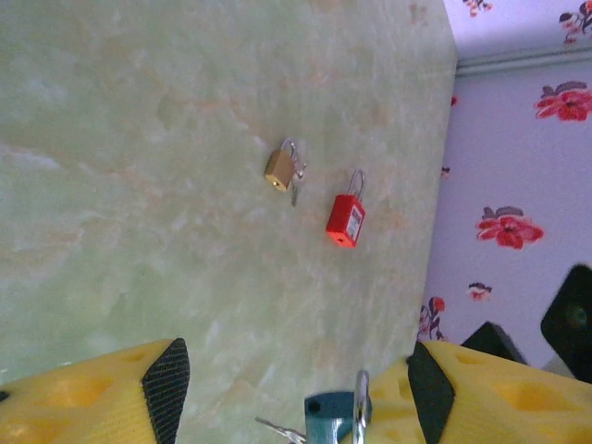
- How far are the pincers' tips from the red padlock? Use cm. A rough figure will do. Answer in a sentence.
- The red padlock is 29 centimetres away.
